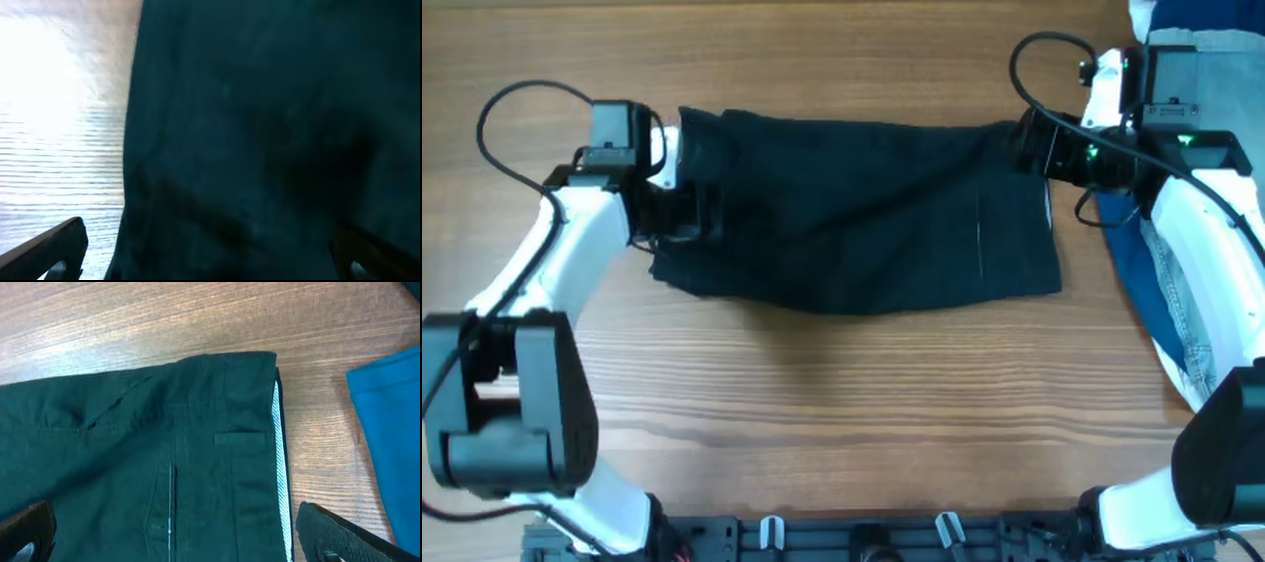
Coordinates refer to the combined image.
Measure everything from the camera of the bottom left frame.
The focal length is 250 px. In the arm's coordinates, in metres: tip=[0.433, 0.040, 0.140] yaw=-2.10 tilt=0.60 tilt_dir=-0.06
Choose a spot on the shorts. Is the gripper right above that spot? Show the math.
Shorts: pixel (129, 453)
Where the gripper would land: (228, 475)
Offset right in the image ≈ -0.106 m
Offset up in the image ≈ 0.017 m
Image right, in the arm's axes = (cos(yaw), sin(yaw)) = (cos(-2.10), sin(-2.10)) = (-0.505, -0.863)
Image up, in the arm's axes = (-sin(yaw), cos(yaw)) = (0.863, -0.505)
Move = offset right × image right + offset up × image up = -0.106 × (-0.505, -0.863) + 0.017 × (0.863, -0.505) = (0.068, 0.083) m
Target = tip + move = (0.433, 0.040) + (0.068, 0.083) = (0.501, 0.123) m
Distance to move = √(0.068² + 0.083²) = 0.107 m
Lined up (within 0.02 m)? 0.107 ≥ 0.02, so no
